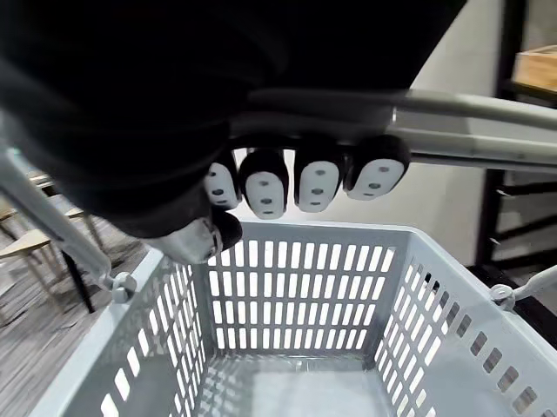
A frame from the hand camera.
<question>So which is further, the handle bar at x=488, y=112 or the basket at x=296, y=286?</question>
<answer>the basket</answer>
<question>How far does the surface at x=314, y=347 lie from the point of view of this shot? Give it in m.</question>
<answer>0.355 meters</answer>
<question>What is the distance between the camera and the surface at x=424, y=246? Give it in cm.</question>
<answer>25.3 centimeters</answer>
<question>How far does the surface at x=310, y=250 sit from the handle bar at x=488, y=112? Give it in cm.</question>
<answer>21.8 centimeters</answer>
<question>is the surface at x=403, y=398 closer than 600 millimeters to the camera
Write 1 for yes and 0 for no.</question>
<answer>1</answer>
